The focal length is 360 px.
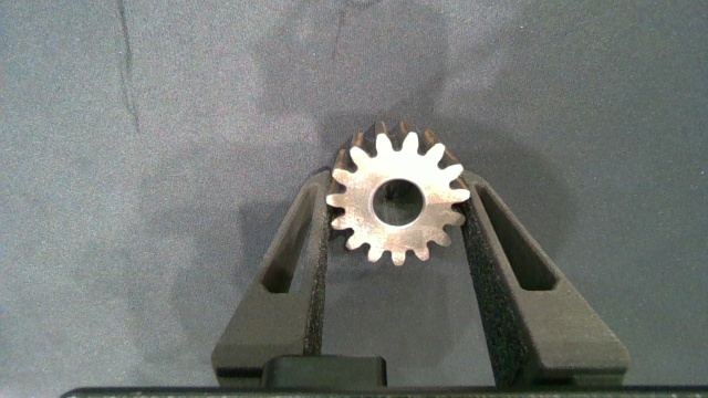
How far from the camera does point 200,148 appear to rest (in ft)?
0.41

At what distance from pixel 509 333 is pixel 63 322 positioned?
18.2cm

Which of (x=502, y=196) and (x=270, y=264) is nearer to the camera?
(x=270, y=264)

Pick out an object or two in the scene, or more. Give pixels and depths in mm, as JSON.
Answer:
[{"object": "small silver planetary gear", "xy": [395, 199], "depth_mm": 113}]

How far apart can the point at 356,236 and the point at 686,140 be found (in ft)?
0.38

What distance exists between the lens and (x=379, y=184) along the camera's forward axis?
3.97 inches

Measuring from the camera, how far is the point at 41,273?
147 millimetres

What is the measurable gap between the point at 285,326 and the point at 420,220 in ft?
0.17

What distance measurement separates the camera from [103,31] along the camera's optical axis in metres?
0.11

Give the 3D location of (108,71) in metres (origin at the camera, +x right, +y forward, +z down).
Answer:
(-0.083, 0.118, -0.043)

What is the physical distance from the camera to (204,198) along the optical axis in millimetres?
133

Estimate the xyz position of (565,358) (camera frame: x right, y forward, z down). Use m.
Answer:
(0.036, 0.063, 0.028)

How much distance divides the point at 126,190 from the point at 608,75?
17.1 cm

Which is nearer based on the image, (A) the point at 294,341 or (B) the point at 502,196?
(A) the point at 294,341

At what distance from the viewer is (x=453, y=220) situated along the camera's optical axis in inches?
4.15

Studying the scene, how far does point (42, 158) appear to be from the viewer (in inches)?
5.08

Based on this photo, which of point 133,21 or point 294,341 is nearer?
point 294,341

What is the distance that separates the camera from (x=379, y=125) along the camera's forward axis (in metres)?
0.10
